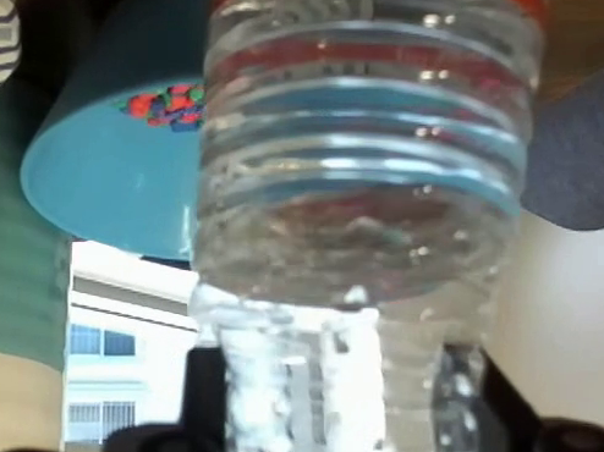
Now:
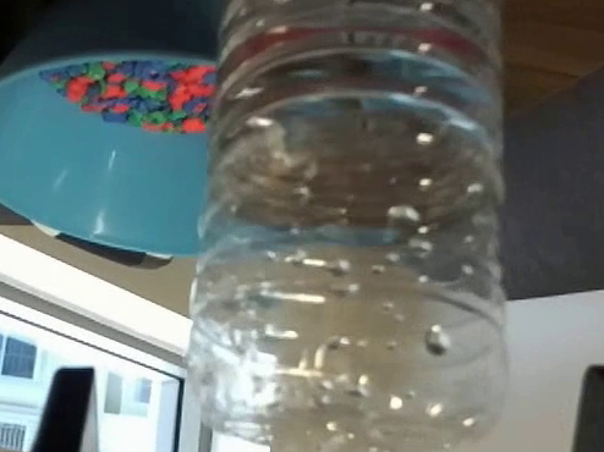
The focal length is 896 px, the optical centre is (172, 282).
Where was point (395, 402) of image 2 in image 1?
moved
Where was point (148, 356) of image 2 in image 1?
hidden
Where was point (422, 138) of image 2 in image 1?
moved
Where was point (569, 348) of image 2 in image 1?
out of view
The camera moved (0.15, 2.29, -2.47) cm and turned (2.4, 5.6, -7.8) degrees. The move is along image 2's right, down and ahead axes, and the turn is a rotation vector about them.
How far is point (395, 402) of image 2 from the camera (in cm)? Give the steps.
Same point in image 1: it moved, so can't triangulate
Depth by eye ≈ 16.4 cm
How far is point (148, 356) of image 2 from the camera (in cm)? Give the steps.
Same point in image 1: hidden, so can't triangulate
Depth by eye ≈ 137.1 cm
